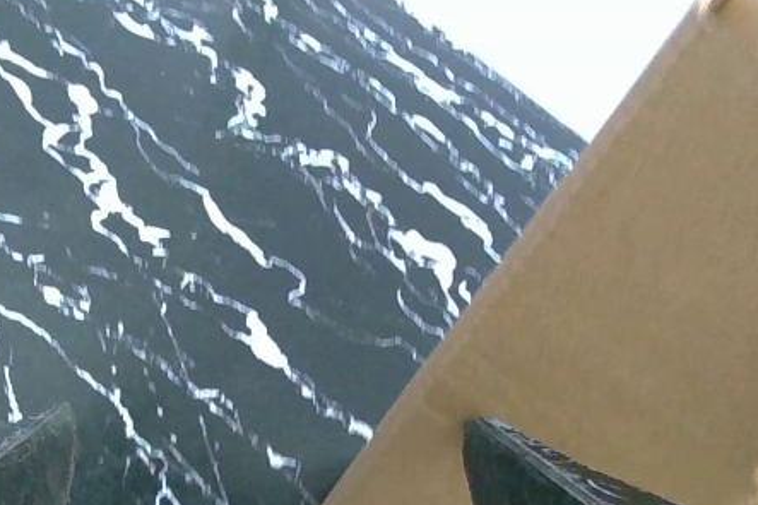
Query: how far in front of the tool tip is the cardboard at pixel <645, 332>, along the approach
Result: about 0.006 metres
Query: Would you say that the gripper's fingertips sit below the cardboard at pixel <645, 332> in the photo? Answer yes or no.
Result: yes
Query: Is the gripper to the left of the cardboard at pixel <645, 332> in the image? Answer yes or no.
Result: yes
